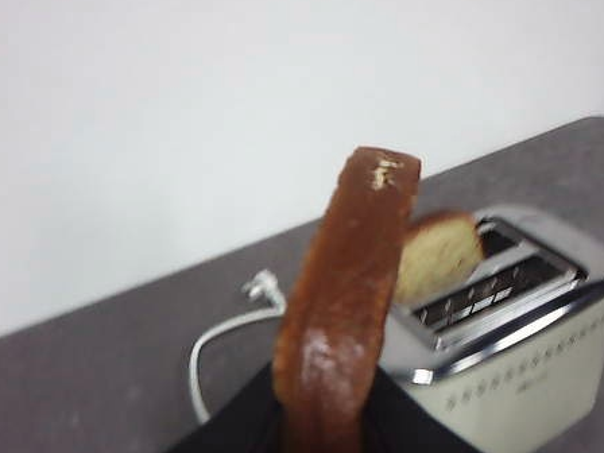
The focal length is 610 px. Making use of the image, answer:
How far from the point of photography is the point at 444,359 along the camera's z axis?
1.434 ft

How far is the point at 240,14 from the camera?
76.7 centimetres

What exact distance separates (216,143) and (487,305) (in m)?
0.469

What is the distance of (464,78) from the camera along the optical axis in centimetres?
98.9

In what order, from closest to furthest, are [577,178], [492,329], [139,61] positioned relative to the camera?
[492,329]
[139,61]
[577,178]

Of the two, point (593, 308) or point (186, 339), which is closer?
point (593, 308)

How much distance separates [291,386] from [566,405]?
20.28 inches

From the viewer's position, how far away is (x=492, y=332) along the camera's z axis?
1.486ft

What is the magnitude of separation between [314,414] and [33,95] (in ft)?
2.277

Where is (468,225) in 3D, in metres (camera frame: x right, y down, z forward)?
(0.145, -0.001, 0.529)

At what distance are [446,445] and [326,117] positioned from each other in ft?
2.732

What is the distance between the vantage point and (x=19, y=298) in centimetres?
79.5

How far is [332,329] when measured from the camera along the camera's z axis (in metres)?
0.095

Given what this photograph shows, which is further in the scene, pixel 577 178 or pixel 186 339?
pixel 577 178

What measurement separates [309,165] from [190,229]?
201 mm

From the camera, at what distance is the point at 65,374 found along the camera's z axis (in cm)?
73.5

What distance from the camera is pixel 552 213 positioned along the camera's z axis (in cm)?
90.8

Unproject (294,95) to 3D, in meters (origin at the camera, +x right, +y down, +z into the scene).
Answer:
(-0.010, -0.183, 0.853)

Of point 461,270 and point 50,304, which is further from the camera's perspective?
point 50,304

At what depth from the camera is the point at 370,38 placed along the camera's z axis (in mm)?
871

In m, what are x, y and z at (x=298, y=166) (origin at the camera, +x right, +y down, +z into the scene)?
(-0.005, -0.089, 0.911)

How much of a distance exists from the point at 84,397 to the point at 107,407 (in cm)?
3.7

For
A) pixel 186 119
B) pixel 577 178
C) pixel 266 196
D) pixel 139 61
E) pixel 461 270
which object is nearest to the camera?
pixel 461 270
